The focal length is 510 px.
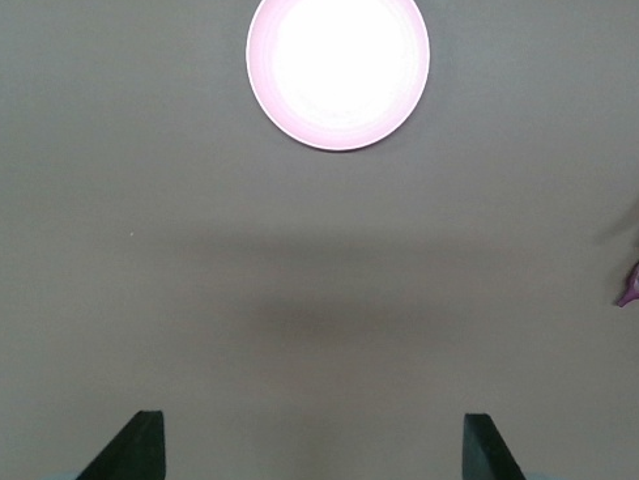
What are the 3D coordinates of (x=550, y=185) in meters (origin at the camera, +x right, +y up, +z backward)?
(0.270, 0.064, -0.575)

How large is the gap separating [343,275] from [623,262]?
0.339 meters

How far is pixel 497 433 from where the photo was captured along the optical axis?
131mm

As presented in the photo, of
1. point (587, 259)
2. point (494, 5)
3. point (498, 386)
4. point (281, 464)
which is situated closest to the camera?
point (494, 5)

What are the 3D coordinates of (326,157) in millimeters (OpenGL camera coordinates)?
(8, 96, -586)

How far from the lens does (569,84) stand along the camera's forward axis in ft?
1.802

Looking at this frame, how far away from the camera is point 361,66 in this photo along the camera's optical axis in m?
0.552

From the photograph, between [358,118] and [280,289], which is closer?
[358,118]

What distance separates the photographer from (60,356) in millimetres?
665

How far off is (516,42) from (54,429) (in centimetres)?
75.2

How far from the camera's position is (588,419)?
24.96 inches

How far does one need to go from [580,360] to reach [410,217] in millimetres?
283

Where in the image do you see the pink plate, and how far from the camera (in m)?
(337, 55), 0.552 m

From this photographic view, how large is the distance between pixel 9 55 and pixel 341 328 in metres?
0.498

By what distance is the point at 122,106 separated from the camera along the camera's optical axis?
0.591m

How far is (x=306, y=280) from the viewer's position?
0.620 m

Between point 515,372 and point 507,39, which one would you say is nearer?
point 507,39

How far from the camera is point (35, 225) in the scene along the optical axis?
0.629m
